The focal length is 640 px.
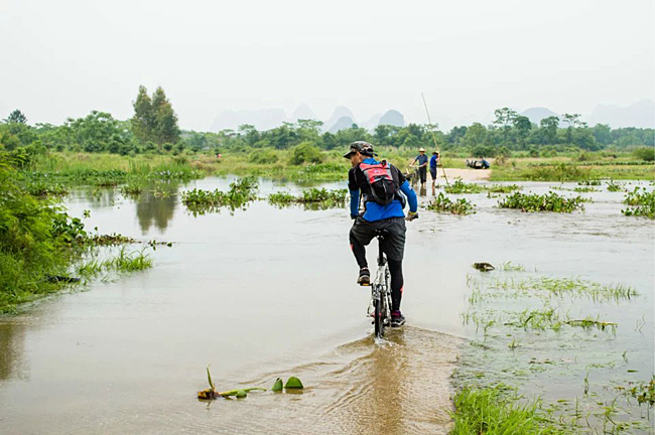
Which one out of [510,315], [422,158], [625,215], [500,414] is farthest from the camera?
[422,158]

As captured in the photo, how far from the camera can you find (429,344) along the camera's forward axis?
6.29 m

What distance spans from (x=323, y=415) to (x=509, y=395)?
4.89ft

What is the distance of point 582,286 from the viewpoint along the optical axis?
346 inches

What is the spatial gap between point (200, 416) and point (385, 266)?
266cm

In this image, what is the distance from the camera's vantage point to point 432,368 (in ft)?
18.4

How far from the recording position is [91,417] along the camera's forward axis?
4.58m

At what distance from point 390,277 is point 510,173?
33.3m

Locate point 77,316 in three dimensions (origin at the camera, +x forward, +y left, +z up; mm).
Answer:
(7375, 2880, -1142)

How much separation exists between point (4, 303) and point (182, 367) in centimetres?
325

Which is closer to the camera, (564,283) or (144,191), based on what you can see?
(564,283)

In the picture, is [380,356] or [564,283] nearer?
[380,356]

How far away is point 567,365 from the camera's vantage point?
5699mm

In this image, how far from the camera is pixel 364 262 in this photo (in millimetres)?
6508

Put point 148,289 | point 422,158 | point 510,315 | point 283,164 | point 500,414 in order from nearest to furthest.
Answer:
point 500,414 → point 510,315 → point 148,289 → point 422,158 → point 283,164

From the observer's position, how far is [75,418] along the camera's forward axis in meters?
4.57

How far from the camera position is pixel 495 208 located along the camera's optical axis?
63.8 ft

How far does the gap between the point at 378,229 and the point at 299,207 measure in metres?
14.6

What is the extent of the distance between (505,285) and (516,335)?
2.36 meters

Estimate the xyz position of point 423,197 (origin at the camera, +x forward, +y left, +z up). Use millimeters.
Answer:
(23781, -3569, 729)

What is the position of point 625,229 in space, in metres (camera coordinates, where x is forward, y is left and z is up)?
(14.70, -6.82, -0.27)

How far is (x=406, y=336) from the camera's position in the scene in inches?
258

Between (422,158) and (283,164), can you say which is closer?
(422,158)
